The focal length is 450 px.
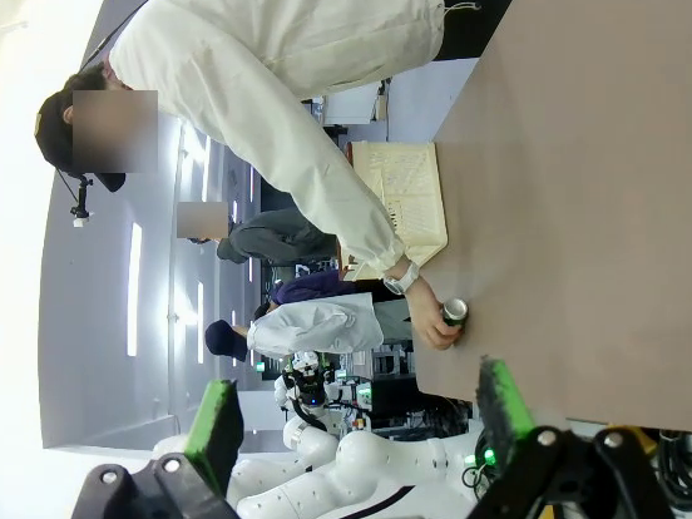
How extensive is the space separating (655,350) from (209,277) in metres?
5.682

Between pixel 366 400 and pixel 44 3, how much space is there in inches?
142.34

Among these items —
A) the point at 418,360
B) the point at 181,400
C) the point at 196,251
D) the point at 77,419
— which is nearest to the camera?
the point at 418,360

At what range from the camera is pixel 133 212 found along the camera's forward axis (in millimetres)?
3429

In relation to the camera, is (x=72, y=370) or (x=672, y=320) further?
(x=72, y=370)

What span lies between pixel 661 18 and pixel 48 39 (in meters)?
3.184

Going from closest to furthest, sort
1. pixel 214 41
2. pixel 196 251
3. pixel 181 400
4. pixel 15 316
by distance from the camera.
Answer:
1. pixel 214 41
2. pixel 15 316
3. pixel 181 400
4. pixel 196 251

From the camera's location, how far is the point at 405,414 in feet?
10.813

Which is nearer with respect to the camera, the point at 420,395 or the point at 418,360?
the point at 418,360

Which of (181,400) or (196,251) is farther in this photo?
(196,251)

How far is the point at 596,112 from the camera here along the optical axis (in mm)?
424

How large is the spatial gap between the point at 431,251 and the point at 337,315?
1.147 meters

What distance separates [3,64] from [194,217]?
5.760 feet

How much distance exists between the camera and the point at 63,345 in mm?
2224

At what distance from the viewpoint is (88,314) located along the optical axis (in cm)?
257.7

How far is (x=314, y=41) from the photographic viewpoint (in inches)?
29.70

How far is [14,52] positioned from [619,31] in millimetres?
3257

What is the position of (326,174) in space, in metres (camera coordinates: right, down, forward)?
(-0.032, -0.135, 0.721)

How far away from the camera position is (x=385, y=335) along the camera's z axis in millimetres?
2210

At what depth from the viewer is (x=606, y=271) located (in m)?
0.430

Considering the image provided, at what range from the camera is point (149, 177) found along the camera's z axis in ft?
12.451

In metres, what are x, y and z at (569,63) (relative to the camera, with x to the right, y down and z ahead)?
(0.264, -0.233, 0.459)

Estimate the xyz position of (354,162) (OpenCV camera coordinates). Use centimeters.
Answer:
(1.7, -21.1, 97.4)
